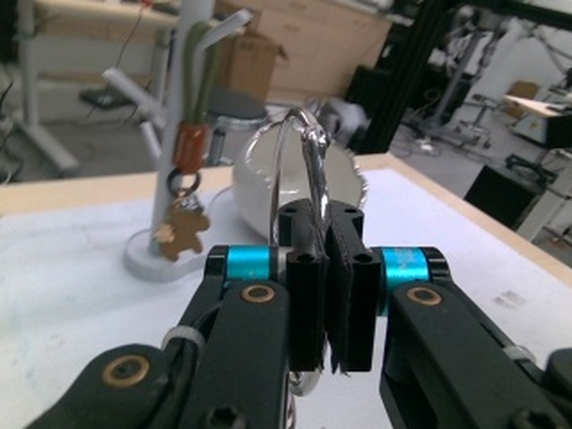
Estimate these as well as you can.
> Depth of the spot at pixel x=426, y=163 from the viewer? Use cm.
~293.4 centimetres.
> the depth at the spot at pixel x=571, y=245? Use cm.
~235.0 centimetres.
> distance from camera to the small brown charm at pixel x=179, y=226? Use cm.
~30.8 centimetres.
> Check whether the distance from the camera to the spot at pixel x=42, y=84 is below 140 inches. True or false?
True.
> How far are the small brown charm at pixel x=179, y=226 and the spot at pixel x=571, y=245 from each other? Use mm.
~2730 millimetres.
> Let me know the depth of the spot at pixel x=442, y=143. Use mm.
~3541 millimetres.
